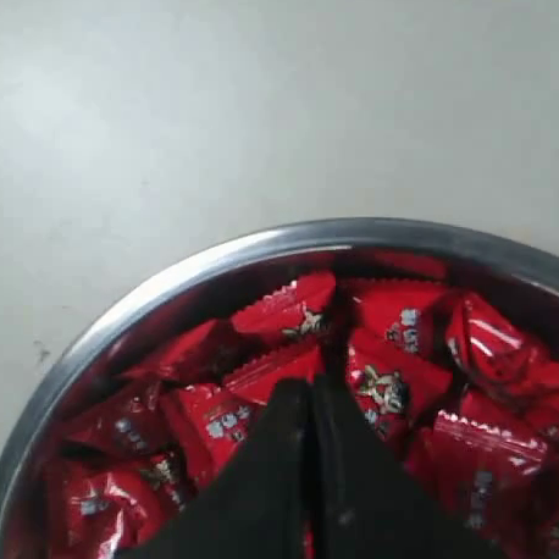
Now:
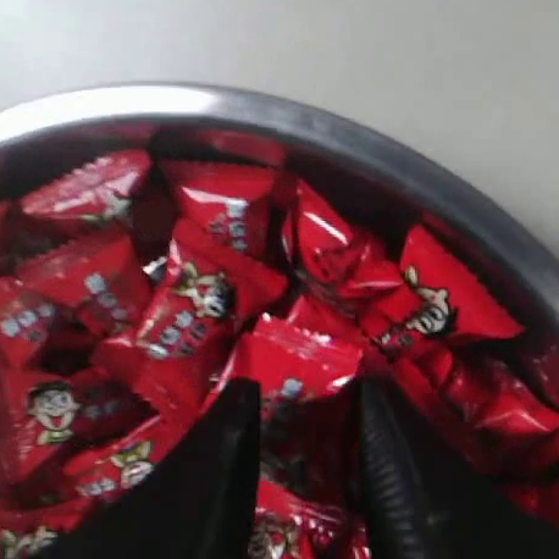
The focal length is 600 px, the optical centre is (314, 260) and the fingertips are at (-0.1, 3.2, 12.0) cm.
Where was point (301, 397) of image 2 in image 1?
[493, 486]
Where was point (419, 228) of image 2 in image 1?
out of view
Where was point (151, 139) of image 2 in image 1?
[338, 263]
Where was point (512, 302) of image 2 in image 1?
out of view
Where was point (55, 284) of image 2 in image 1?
[255, 390]
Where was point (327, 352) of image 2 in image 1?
[510, 445]
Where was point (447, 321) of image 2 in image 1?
out of view
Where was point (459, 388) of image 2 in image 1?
out of view
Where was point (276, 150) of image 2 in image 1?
[440, 266]
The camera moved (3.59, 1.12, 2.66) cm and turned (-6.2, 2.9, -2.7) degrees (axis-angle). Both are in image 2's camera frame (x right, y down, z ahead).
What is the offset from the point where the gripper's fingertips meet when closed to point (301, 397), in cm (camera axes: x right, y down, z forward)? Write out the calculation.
Same point in image 1: (493, 486)
Lens distortion: small
Without the rotation = (493, 486) rotated by (6.2, -2.9, 2.7) degrees = (446, 419)
Parallax in x = 446 - 301 = 145 px
Pixels from centre = 446 - 314 = 132 px
Depth = (focal length · move right - pixels from centre · move ahead) / parallax = (600 · 3.59 - 132 · 2.66) / 145 = (2154 - 351.12) / 145 = 1802.88 / 145 = 12.4 cm
Right of the camera = (x - centre x) · depth / focal length = (301 - 314) · 12.4 / 600 = -0.3 cm
Down from the camera = (y - centre y) · depth / focal length = (397 - 260) · 12.4 / 600 = 2.8 cm
From the fingertips = (right, down, depth) - fingertips = (-0.3, 2.8, 12.4) - (-0.1, 3.2, 12.0) = (-0.2, -0.4, 0.4) cm
Would the fingertips close on that exact spot? yes
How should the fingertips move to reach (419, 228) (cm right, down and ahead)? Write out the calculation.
Same point in image 1: out of view, so can't triangulate
Estimated depth ≈ 12.6 cm
Right of the camera = (x - centre x) · depth / focal length = (419 - 314) · 12.6 / 600 = 2.2 cm
Down from the camera = (y - centre y) · depth / focal length = (228 - 260) · 12.6 / 600 = -0.7 cm
From the fingertips = (right, down, depth) - fingertips = (2.2, -0.7, 12.6) - (-0.1, 3.2, 12.0) = (2.3, -3.9, 0.6) cm
Would the fingertips close on that exact spot? no
